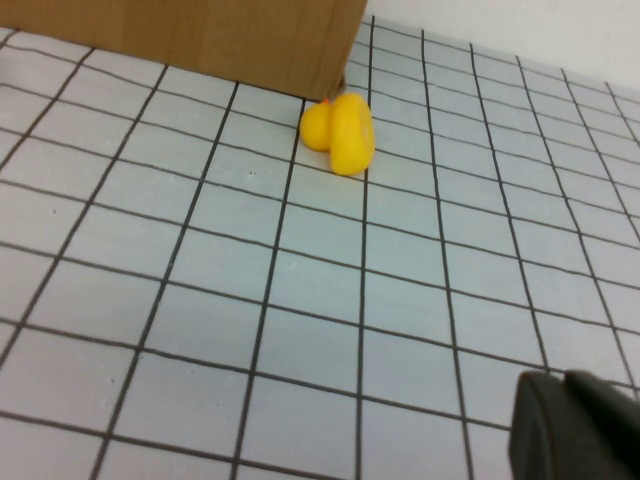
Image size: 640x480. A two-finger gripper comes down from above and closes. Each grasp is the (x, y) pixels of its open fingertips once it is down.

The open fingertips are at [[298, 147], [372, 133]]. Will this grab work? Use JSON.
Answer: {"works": true}

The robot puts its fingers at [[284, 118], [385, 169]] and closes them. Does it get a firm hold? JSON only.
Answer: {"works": true}

